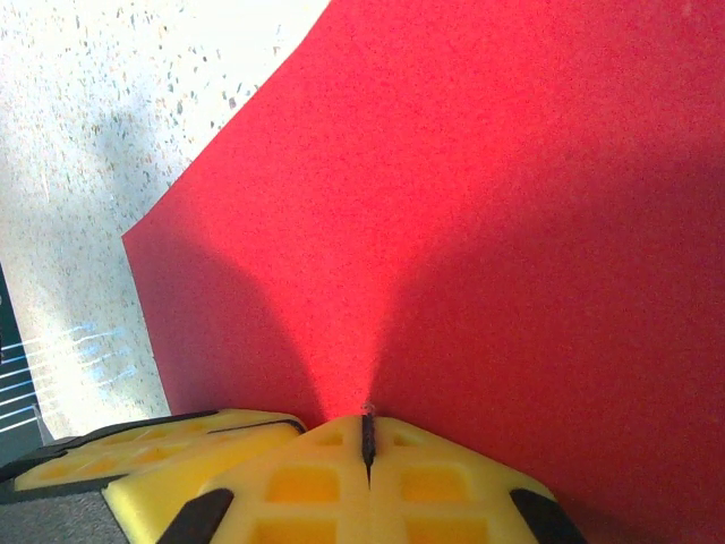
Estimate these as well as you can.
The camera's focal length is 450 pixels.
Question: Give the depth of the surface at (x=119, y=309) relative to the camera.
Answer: 0.212 m

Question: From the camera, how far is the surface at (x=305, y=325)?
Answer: 0.104 m

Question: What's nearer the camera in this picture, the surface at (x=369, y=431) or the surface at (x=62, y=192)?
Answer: the surface at (x=369, y=431)

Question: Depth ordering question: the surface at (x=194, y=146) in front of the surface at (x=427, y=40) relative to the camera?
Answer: no

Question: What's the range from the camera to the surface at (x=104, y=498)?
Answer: 0.080 m

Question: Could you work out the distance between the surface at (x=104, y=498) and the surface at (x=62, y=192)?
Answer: 0.216 m

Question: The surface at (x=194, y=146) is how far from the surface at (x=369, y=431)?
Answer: 0.091 m

